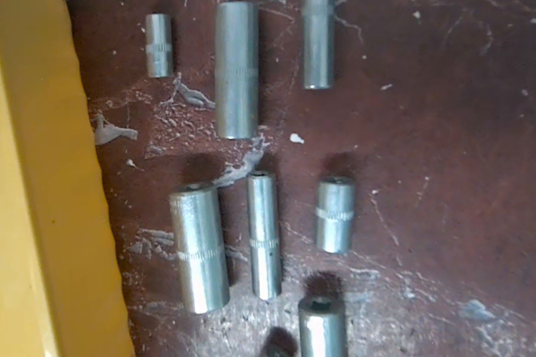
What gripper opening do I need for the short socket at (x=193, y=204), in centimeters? approx. 2.0 centimeters
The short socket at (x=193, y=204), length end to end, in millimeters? approx. 49 millimeters
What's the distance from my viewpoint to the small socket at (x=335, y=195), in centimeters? approx. 16.4 centimeters
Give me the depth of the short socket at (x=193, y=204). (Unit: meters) approx. 0.178 meters
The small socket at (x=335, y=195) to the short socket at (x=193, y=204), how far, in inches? approx. 2.1 inches
